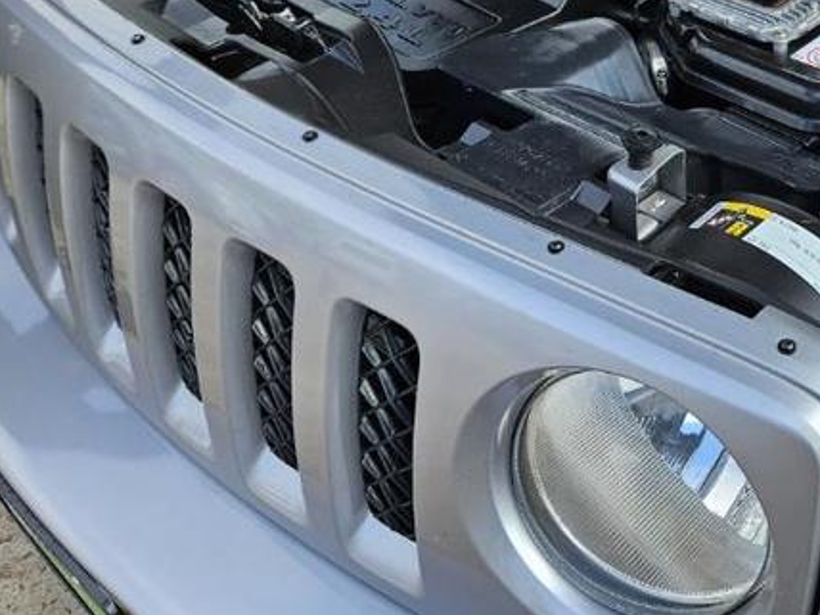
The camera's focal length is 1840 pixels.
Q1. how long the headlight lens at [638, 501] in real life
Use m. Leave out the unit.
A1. 0.20

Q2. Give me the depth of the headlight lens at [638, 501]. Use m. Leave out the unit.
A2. 1.27

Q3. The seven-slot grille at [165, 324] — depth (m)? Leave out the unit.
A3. 1.45

